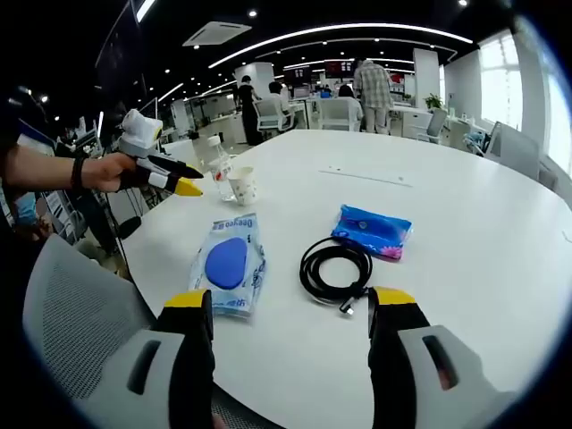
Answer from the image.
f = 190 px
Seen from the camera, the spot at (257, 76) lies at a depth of 4.564 meters.
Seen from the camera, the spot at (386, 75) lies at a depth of 1.744 meters.
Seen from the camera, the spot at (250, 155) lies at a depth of 0.804 meters.
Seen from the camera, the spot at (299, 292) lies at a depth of 0.244 meters.
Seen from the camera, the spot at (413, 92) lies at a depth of 3.674 meters.
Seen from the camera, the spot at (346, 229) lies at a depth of 0.315 meters.
